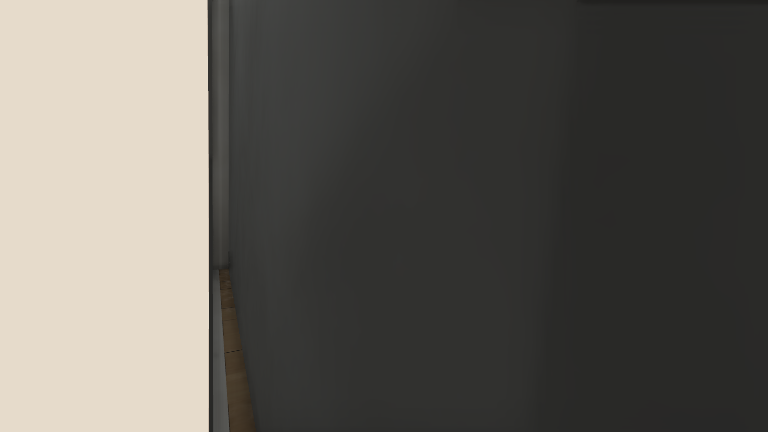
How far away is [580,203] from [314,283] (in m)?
0.24

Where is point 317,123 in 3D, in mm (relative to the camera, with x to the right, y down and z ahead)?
(-58, -81, 265)

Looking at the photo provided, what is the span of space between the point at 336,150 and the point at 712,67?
0.20 m

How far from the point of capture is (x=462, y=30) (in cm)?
11.1

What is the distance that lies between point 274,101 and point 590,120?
45.4 cm

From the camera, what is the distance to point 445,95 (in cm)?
11.9

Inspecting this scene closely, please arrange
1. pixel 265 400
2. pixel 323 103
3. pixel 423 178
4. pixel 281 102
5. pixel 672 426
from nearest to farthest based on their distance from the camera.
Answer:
pixel 672 426
pixel 423 178
pixel 323 103
pixel 281 102
pixel 265 400

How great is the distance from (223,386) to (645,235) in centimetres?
96.3

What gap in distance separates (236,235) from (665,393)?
127.7cm

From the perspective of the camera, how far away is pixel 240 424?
667mm

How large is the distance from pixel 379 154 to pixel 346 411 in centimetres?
17.5

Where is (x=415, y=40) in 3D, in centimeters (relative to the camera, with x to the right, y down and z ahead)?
(1.4, -7.9, 13.7)

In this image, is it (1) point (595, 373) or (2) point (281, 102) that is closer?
(1) point (595, 373)

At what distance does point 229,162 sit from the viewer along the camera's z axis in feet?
5.40

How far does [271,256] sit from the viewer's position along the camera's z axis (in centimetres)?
47.5

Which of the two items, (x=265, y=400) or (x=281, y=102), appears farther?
(x=265, y=400)

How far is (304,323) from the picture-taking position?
305 millimetres

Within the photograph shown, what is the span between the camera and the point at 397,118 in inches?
5.93

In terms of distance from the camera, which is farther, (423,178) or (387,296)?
(387,296)

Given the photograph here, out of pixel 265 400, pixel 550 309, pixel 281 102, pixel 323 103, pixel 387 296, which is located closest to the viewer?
pixel 550 309

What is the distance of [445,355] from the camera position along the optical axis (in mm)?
120

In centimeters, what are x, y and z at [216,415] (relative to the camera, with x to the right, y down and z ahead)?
(-37.9, 45.1, 68.8)

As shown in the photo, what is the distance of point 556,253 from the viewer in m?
0.08
